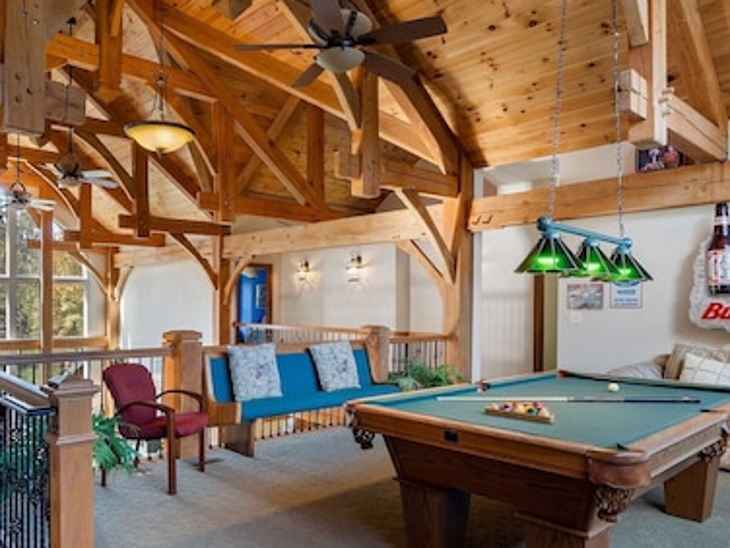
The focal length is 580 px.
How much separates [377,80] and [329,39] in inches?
92.4

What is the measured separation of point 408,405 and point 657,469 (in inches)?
46.3

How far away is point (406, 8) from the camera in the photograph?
5238 mm

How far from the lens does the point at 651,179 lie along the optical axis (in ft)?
19.1

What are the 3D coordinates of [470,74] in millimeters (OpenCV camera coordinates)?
(946, -1845, 5677)

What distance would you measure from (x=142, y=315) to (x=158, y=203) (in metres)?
2.76

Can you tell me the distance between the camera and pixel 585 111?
566 cm

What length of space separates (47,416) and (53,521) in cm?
45

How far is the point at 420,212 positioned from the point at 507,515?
3.61m

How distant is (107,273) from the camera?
12204 mm

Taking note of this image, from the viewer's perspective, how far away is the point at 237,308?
10553 mm

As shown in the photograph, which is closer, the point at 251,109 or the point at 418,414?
the point at 418,414

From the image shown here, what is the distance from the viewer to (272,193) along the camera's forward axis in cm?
905

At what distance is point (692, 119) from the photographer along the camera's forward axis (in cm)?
486

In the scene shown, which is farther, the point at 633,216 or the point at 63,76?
the point at 63,76

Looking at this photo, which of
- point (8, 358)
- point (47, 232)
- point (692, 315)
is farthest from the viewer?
point (47, 232)

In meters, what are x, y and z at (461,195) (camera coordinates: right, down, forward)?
(1.01, -0.85, 6.61)

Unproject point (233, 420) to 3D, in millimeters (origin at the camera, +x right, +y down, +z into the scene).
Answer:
(-1084, 1201, 4638)

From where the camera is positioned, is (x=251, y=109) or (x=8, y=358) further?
(x=251, y=109)

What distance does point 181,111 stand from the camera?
777 centimetres

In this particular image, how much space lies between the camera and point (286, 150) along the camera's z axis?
860cm

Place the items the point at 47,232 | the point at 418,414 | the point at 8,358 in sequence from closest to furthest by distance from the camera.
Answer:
the point at 418,414 → the point at 8,358 → the point at 47,232

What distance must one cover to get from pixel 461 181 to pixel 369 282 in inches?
133
